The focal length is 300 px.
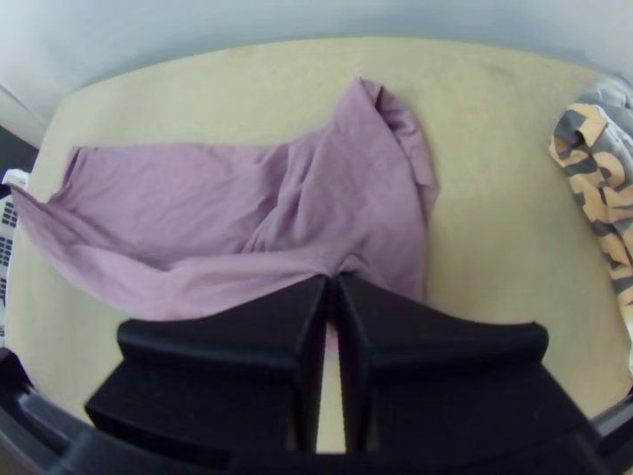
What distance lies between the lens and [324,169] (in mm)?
228

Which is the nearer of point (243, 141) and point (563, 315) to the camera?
point (563, 315)

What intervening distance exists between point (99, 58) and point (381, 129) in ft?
1.818

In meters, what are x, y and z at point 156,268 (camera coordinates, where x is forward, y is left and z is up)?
(0.278, 0.164, -0.036)

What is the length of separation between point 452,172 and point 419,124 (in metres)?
0.053

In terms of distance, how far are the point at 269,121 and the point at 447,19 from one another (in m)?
0.242

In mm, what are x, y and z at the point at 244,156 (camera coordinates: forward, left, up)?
(279, 70, 77)

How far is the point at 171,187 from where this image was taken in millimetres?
300

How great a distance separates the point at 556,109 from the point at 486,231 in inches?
6.04

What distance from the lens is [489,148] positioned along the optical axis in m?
0.218

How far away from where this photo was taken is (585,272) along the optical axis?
174 millimetres

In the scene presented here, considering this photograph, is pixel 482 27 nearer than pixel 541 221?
No

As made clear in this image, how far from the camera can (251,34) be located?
0.336 meters

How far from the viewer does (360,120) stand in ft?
0.776

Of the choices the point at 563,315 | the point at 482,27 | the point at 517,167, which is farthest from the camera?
the point at 482,27

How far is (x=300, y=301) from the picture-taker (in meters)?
0.074

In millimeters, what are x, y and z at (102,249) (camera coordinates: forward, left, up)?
(301, 261, -23)

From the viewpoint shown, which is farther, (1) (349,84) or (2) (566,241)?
(1) (349,84)

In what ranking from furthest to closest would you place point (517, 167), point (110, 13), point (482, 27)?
point (110, 13) → point (482, 27) → point (517, 167)

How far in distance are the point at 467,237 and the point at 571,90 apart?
208 mm

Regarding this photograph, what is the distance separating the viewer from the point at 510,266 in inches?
7.74

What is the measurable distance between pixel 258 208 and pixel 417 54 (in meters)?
0.222

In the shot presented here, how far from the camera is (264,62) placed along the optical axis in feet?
1.003
